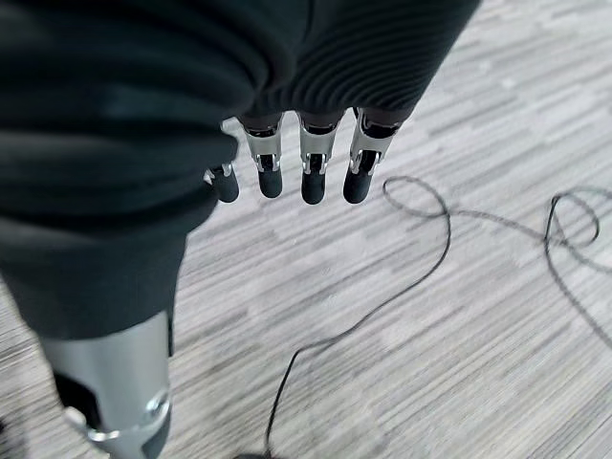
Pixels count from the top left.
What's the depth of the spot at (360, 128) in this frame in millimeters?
129
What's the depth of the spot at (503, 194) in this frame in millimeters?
808
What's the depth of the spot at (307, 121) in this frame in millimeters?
133
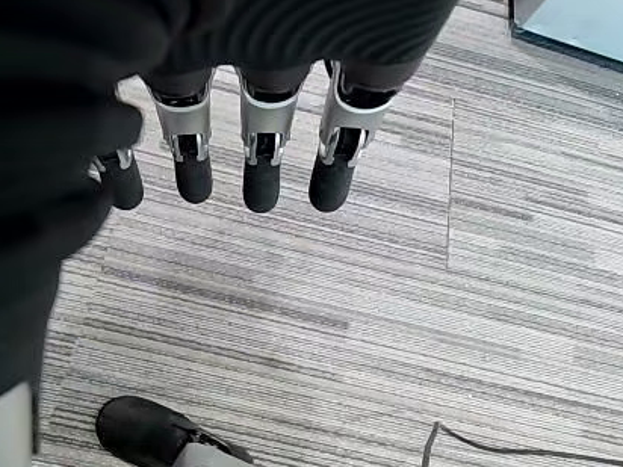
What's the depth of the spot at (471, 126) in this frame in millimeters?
803
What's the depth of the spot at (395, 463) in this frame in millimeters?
562
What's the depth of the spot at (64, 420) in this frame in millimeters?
463
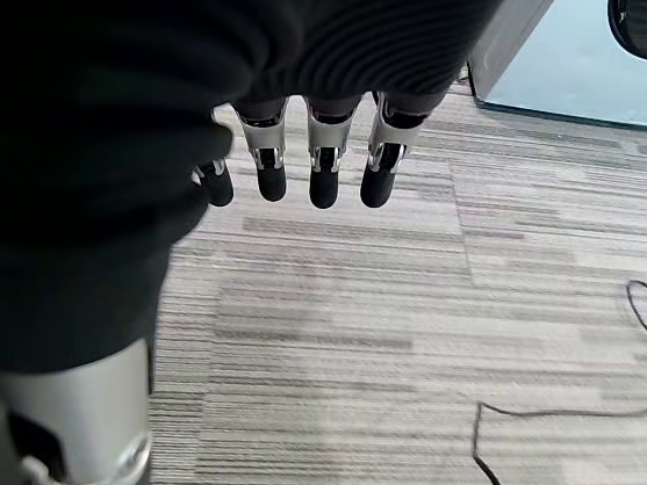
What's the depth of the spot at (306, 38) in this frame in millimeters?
71
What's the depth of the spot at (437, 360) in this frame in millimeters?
600
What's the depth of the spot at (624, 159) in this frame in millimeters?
908
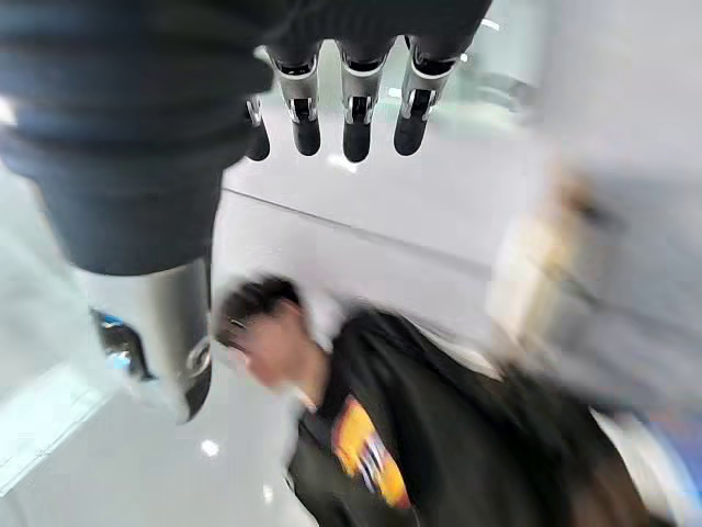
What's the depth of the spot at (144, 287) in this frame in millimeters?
78
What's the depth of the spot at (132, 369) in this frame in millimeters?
120
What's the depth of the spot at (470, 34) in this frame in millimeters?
102
